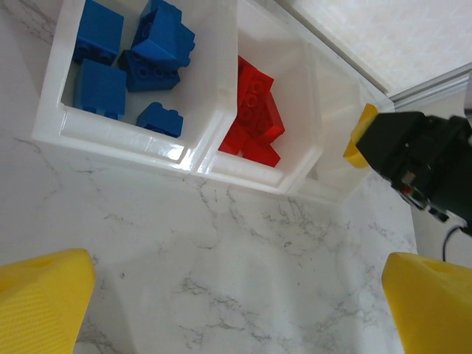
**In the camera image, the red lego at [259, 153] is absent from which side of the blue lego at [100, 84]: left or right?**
Left.

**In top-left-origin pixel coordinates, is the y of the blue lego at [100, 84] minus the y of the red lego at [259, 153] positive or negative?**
Negative.

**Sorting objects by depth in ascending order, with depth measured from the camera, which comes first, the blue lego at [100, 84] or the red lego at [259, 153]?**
The blue lego.

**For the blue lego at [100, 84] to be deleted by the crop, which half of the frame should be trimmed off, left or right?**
Left.

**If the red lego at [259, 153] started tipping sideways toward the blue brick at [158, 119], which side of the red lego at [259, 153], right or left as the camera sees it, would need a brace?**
Left.

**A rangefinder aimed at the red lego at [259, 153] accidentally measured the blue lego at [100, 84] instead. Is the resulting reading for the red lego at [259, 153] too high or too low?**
Too low.

